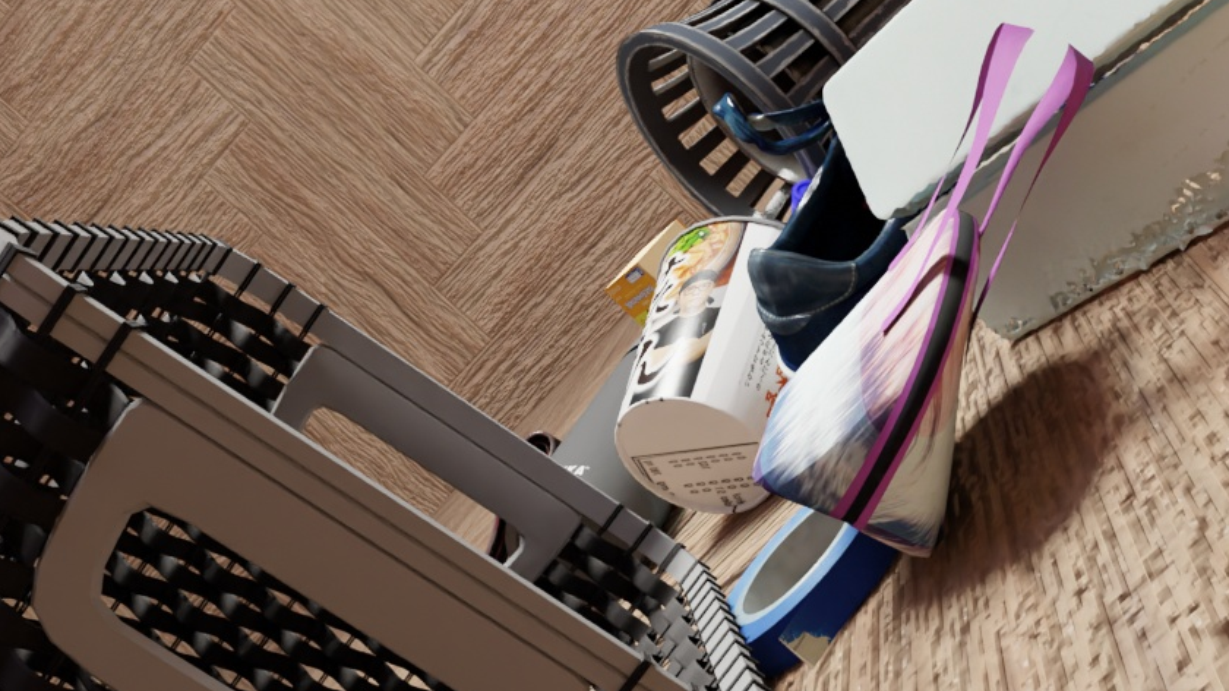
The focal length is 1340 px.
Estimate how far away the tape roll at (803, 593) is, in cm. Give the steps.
Edge pixels: (870, 537), (762, 672)
Real span across the line of sight ≈ 6.6 cm
Apparent span = √((870 - 762)² + (672 - 537)²) = 173 px
Distance from the camera = focal length × real span / apparent span = 1340 × 6.6 / 173 = 51.1 cm
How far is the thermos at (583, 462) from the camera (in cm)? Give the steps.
Edge pixels: (490, 553), (673, 508)
Real span across the line of sight ≈ 12.4 cm
Apparent span = √((673 - 490)² + (553 - 508)²) = 188 px
Distance from the camera = focal length × real span / apparent span = 1340 × 12.4 / 188 = 88.4 cm
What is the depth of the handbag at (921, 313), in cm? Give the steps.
Edge pixels: (1009, 24), (841, 522)
Real span across the line of sight ≈ 17.7 cm
Apparent span = √((1009 - 841)² + (522 - 24)²) = 526 px
Distance from the camera = focal length × real span / apparent span = 1340 × 17.7 / 526 = 45.1 cm
